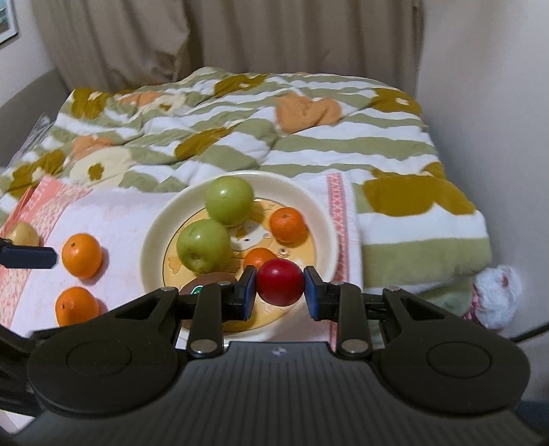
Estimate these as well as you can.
Operator: What's the camera depth reading for the point at (164, 75)?
Robot: Close to 118.0 cm.
Operator: Ranking the point at (390, 185) and the point at (233, 41) by distance from the camera, which comes out farther?
Robot: The point at (233, 41), it's more distant.
Operator: Depth reading at the point at (197, 103)?
Robot: Roughly 96.0 cm from the viewpoint.
Operator: Between the point at (110, 245) and the point at (164, 75), how far is it?
Robot: Straight line: 128.9 cm.
Operator: How much larger is the depth of the point at (239, 12) than that of the point at (434, 161)?
Robot: That's about 39.4 cm.
Operator: Depth estimate for the point at (110, 245), please.
Robot: The point at (110, 245) sits about 29.9 cm away.
Operator: how far between the point at (233, 41) and the point at (434, 161)
Robot: Looks like 113.5 cm.
